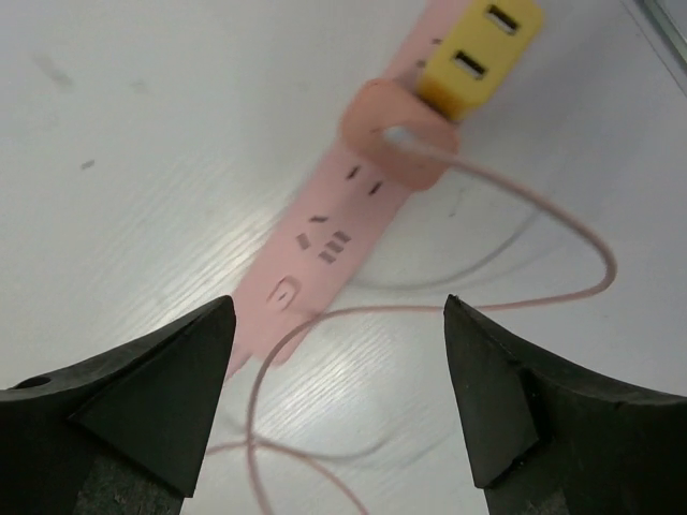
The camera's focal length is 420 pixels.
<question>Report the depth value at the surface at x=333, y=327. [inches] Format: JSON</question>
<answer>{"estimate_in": 9.5}</answer>
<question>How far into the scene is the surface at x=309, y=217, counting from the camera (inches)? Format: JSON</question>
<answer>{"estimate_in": 8.0}</answer>
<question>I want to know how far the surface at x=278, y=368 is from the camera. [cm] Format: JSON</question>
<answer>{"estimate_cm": 24.9}</answer>
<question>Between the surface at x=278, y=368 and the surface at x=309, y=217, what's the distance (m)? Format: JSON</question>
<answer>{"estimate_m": 0.100}</answer>
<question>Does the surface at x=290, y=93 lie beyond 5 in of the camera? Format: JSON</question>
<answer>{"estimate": true}</answer>
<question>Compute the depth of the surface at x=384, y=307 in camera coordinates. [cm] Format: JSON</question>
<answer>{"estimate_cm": 23.8}</answer>
